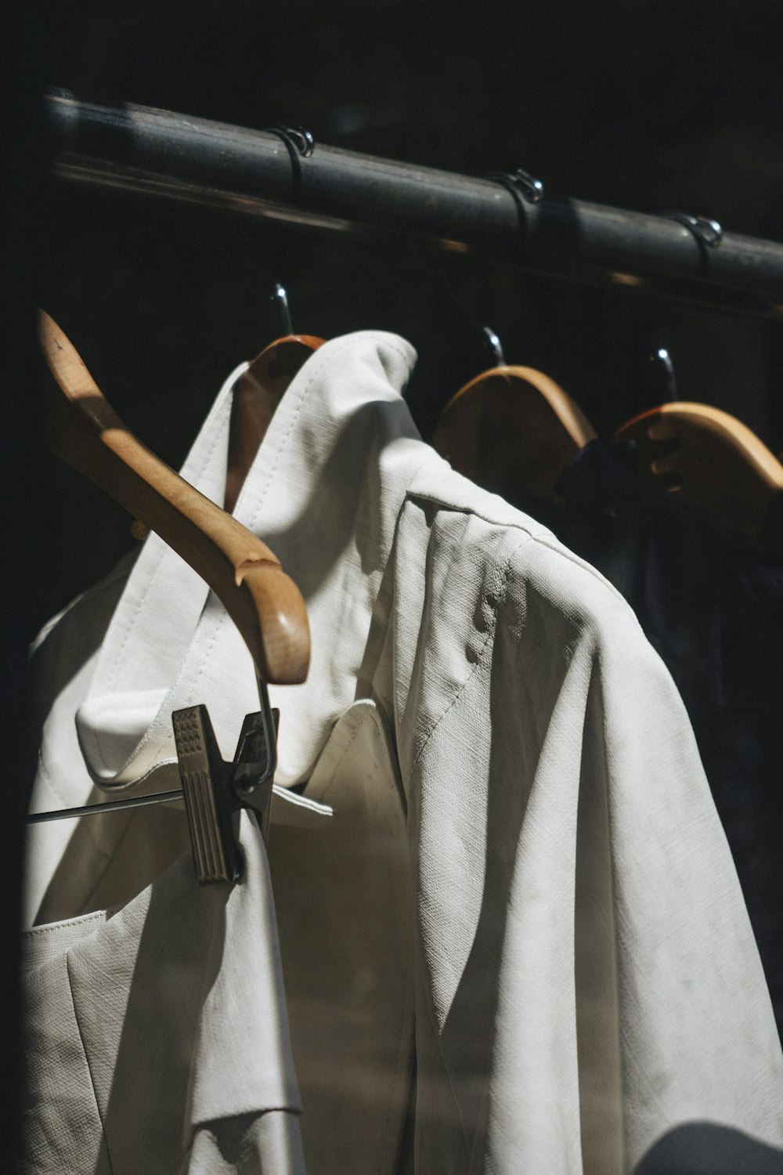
What is the distance between the camera and the jacket collar? Answer in a sentence.
The camera sees the jacket collar at a depth of 76.5 cm.

